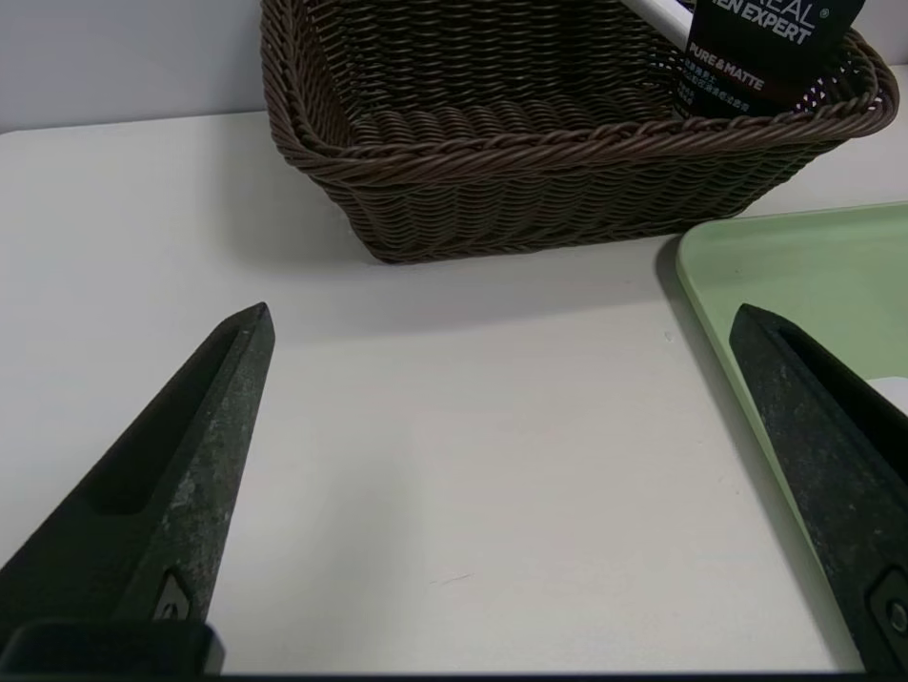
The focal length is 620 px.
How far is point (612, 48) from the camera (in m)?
0.417
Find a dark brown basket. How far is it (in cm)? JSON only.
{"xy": [472, 120], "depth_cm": 41.1}
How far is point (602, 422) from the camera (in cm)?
29.1
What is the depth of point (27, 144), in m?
0.409
